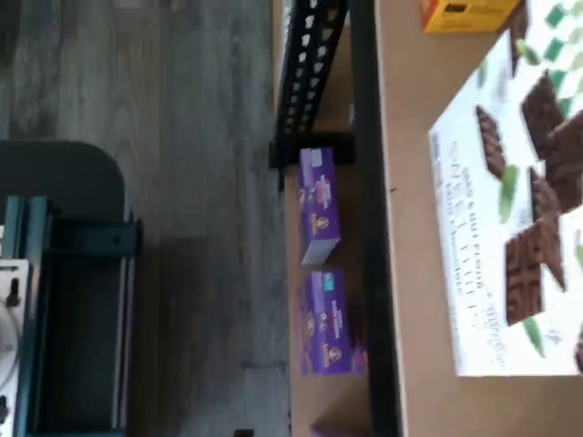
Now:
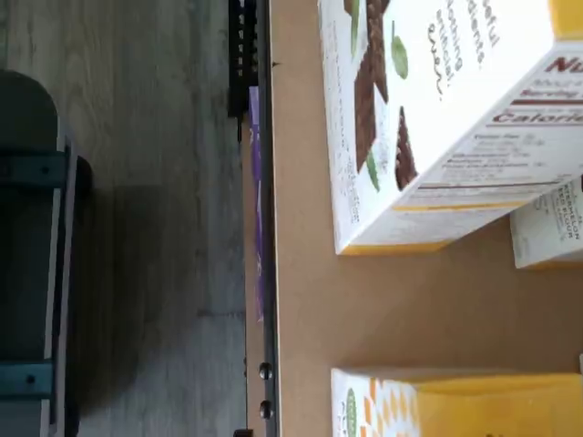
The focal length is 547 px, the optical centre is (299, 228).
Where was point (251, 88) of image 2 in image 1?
[305, 151]
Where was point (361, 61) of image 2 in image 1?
[518, 232]
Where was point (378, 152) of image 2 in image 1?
[546, 326]
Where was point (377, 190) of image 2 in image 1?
[541, 356]
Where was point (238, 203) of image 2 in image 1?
[279, 254]
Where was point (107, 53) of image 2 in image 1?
[153, 107]
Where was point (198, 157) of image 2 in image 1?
[240, 209]
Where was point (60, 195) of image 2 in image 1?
[126, 260]
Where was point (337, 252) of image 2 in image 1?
[459, 374]
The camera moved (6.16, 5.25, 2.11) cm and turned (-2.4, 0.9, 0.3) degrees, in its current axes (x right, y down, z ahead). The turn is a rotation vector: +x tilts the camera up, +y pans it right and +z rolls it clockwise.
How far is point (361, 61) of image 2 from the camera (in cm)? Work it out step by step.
Same point in image 1: (518, 232)
Lens distortion: small
Without the rotation = (518, 232) rotated by (2.4, -0.9, -0.3) degrees = (508, 208)
Parallax in x = 508 - 361 = 147 px
Pixels from centre = 508 - 299 = 209 px
Depth = (focal length * move right - pixels from centre * move ahead) / parallax = (547 * 6.16 - 209 * 2.11) / 147 = (3369.52 - 440.99) / 147 = 2928.53 / 147 = 19.9 cm
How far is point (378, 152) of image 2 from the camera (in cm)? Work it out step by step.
Same point in image 1: (546, 326)
Lens distortion: small
Without the rotation = (546, 326) rotated by (2.4, -0.9, -0.3) degrees = (535, 301)
Parallax in x = 535 - 378 = 157 px
Pixels from centre = 535 - 299 = 236 px
Depth = (focal length * move right - pixels from centre * move ahead) / parallax = (547 * 6.16 - 236 * 2.11) / 157 = (3369.52 - 497.96) / 157 = 2871.56 / 157 = 18.3 cm
